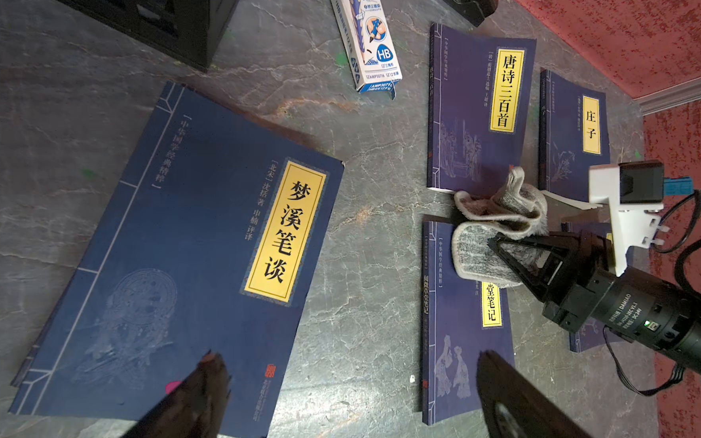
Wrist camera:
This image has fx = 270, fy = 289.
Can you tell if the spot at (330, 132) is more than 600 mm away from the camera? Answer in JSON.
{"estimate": false}
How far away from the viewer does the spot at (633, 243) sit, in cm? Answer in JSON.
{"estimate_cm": 23.7}
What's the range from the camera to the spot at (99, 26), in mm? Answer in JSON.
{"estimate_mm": 174}
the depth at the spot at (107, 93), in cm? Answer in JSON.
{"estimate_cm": 17.4}
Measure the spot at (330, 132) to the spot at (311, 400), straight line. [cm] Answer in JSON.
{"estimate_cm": 21.6}
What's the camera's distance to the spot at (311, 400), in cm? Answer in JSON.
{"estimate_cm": 22.2}
